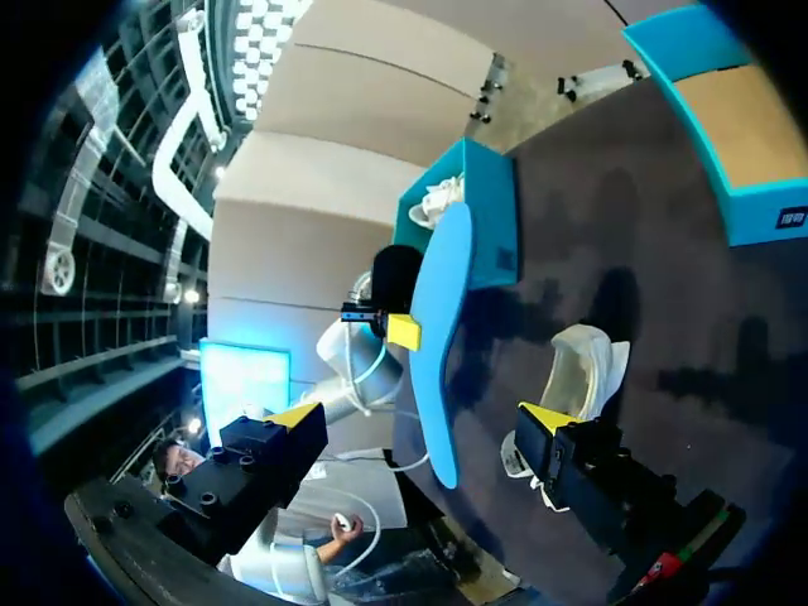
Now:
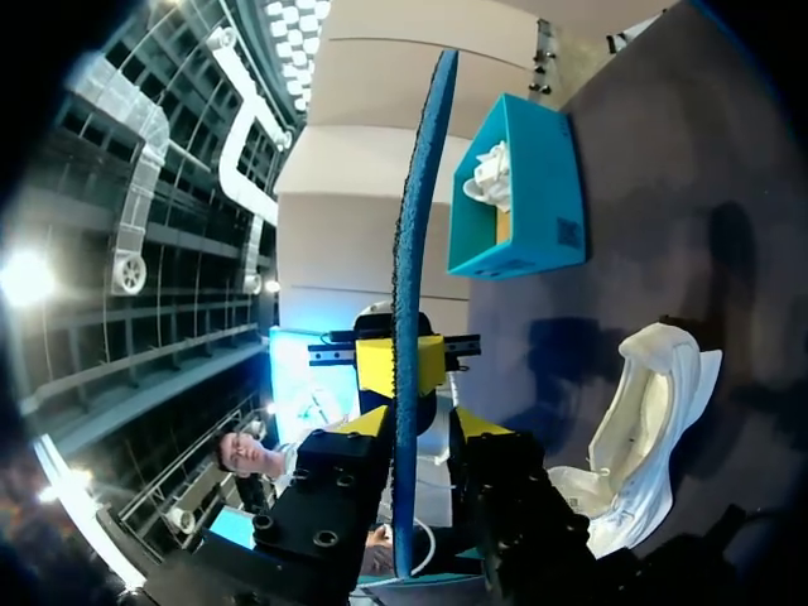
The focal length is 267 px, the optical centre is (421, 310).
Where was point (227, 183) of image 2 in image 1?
[159, 181]
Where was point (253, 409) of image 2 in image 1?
[175, 428]
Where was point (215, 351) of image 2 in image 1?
[136, 364]
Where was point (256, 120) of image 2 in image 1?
[197, 116]
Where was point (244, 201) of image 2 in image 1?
[172, 202]
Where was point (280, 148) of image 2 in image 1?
[214, 149]
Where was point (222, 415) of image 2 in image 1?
[147, 434]
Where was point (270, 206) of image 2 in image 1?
[196, 210]
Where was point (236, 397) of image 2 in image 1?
[159, 414]
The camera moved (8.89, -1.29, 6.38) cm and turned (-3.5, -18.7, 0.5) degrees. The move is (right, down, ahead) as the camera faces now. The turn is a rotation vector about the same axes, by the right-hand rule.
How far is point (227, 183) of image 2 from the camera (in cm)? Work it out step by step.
Match in image 1: (159, 181)
Lens distortion: too large to triangulate
Estimated depth ≈ 358.2 cm
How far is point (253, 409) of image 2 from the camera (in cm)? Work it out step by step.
Match in image 1: (175, 428)
Lens distortion: too large to triangulate
Estimated depth ≈ 596.6 cm
